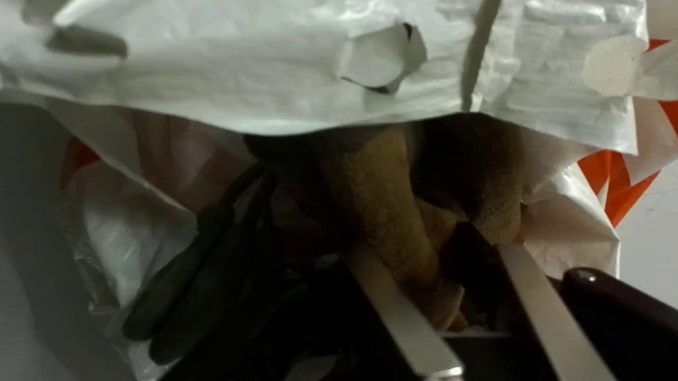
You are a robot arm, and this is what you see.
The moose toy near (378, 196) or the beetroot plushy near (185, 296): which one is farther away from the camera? Given the moose toy near (378, 196) and the beetroot plushy near (185, 296), the farther one from the lens is the beetroot plushy.
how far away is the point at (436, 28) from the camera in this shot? The distance from the camera to the point at (436, 28) comes out to 99 mm.
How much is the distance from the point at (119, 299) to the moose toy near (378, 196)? As the crow flies, the point at (119, 299) to the moose toy near (378, 196) is 161 mm.
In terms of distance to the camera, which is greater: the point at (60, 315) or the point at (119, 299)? Of the point at (60, 315) and the point at (119, 299), the camera is farther from the point at (60, 315).
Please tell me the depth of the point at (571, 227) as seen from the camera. Looking through the camera, the point at (571, 227) is about 183 mm away.
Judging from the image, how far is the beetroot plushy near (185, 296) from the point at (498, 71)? Taking depth into account, the beetroot plushy near (185, 296) and the point at (498, 71) are 182 mm apart.
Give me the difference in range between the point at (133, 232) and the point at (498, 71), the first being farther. The depth of the point at (133, 232) minus the depth of the point at (498, 71) comes out to 93 mm.
